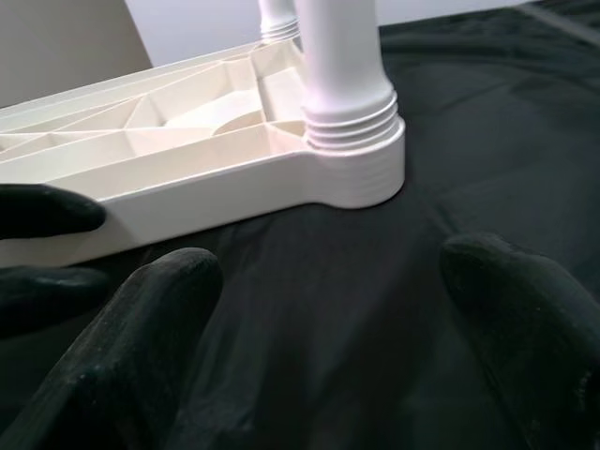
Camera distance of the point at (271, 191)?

8.1 inches.

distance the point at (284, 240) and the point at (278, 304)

1.6 inches.

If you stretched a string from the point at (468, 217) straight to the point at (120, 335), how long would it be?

6.4 inches.

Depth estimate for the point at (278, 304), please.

6.4 inches.

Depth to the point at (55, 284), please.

5.6 inches.

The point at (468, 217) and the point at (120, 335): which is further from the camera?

The point at (468, 217).

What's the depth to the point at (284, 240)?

7.6 inches.

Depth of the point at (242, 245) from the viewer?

7.8 inches.

